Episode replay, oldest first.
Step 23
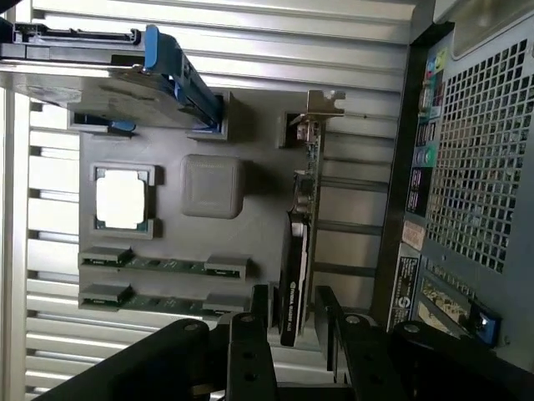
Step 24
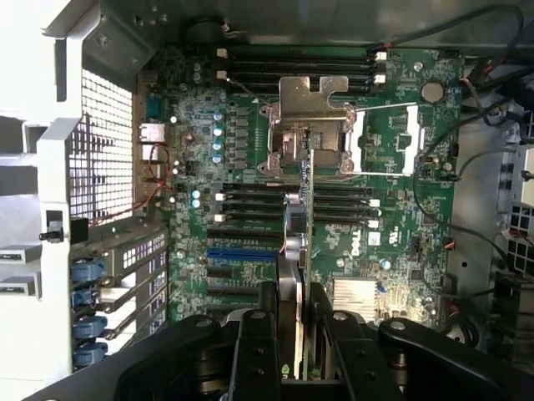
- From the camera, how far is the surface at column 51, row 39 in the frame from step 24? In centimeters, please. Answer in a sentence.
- The surface at column 51, row 39 in the frame from step 24 sits 19.3 cm from the camera.
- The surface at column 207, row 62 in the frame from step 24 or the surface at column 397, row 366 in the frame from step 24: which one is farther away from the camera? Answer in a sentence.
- Looking at the surface at column 207, row 62 in the frame from step 24 and the surface at column 397, row 366 in the frame from step 24, the one further back is the surface at column 207, row 62 in the frame from step 24.
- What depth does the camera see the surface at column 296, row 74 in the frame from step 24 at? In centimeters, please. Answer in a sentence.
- The z-distance from the camera to the surface at column 296, row 74 in the frame from step 24 is 31.6 cm.
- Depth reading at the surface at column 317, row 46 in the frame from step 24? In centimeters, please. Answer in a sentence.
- Measured from the camera, the surface at column 317, row 46 in the frame from step 24 is 31.3 cm away.
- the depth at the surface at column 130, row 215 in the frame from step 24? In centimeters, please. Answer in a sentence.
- The distance from the camera to the surface at column 130, row 215 in the frame from step 24 comes out to 29.7 cm.
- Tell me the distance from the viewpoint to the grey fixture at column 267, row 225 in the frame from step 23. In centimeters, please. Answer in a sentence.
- The grey fixture at column 267, row 225 in the frame from step 23 is at a depth of 29.4 cm.
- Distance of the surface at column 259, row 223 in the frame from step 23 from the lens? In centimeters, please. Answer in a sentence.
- In camera coordinates, the surface at column 259, row 223 in the frame from step 23 has a depth of 29.4 cm.
